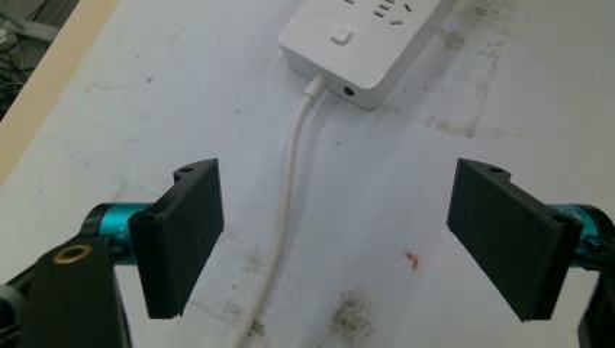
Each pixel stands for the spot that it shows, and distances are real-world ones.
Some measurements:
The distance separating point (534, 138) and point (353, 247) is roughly 13.4 centimetres.
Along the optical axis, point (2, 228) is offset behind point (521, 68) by 6.9 centimetres.
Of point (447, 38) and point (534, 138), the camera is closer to point (534, 138).
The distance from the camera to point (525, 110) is 20.4 centimetres.
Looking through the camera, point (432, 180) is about 20.6 centimetres away.
